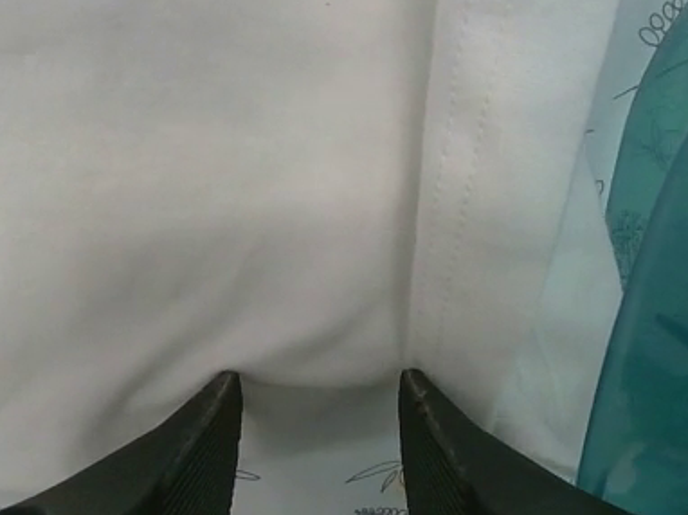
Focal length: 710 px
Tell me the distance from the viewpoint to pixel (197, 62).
128 mm.

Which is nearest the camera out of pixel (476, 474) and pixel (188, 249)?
Pixel (476, 474).

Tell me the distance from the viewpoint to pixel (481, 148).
138 mm.

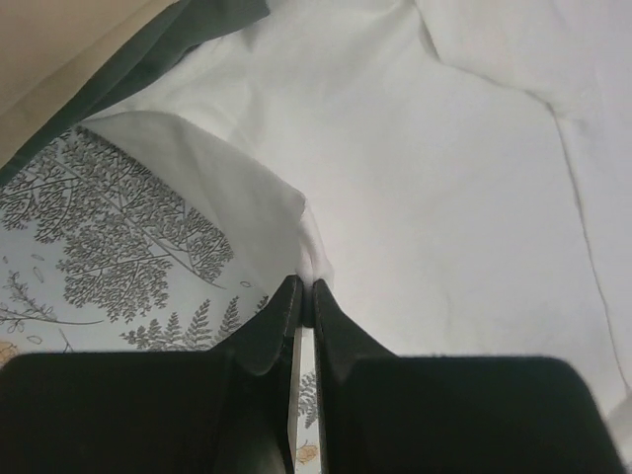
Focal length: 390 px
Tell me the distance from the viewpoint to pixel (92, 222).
204 mm.

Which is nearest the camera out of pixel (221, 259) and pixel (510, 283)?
Pixel (221, 259).

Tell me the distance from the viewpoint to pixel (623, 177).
328 mm.

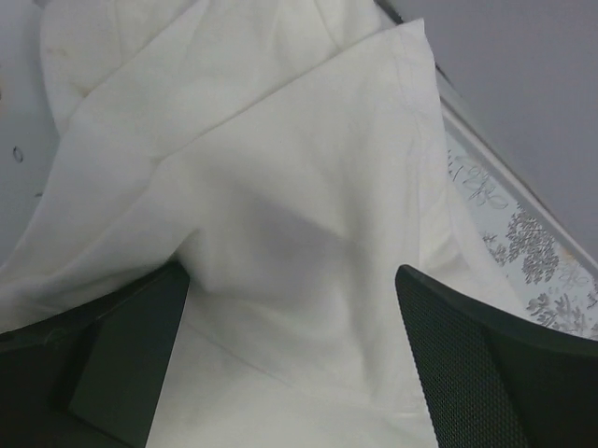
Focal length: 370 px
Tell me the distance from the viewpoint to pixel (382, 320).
187 mm.

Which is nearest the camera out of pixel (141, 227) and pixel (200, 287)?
Pixel (141, 227).

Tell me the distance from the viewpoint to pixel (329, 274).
175 mm.

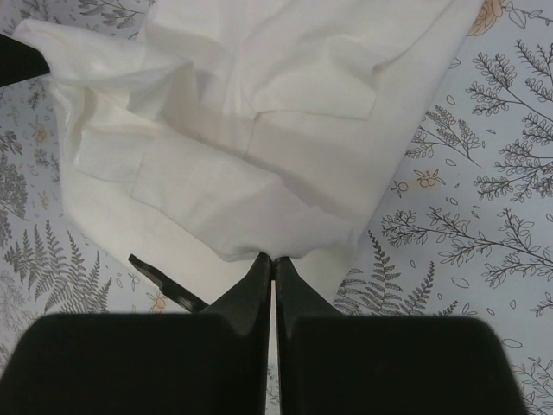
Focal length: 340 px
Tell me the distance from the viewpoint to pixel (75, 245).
327 mm.

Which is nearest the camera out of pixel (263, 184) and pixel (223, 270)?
Pixel (263, 184).

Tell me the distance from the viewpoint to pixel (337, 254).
222 mm.

